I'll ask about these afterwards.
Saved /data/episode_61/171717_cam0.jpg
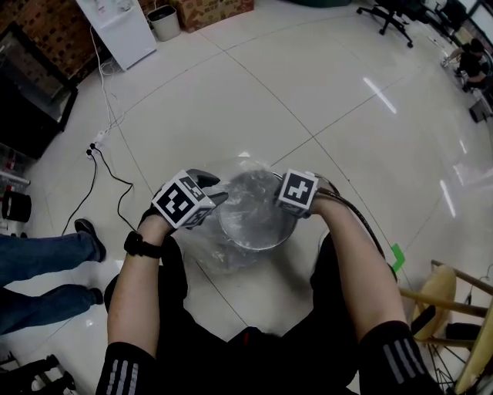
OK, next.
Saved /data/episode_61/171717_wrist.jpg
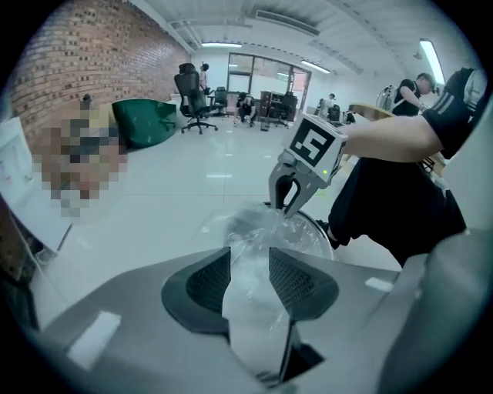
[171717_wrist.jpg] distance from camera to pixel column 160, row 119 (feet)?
Around 4.1 feet

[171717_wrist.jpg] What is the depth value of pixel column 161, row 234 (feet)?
Around 1.6 feet

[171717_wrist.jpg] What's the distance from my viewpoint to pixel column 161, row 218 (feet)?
Around 1.8 feet

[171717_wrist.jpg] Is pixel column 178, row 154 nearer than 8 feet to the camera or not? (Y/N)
Y

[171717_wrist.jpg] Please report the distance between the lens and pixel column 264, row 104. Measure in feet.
Around 10.4 feet

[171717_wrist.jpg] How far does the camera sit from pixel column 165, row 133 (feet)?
Around 4.8 feet

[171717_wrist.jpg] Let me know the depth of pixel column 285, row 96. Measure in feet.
Around 9.6 feet

